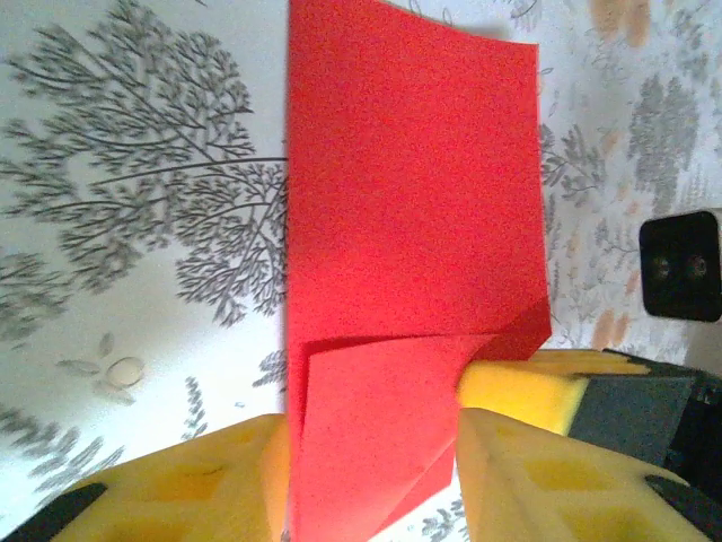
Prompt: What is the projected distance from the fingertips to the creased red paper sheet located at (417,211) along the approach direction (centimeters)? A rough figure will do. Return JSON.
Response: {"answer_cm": 7}

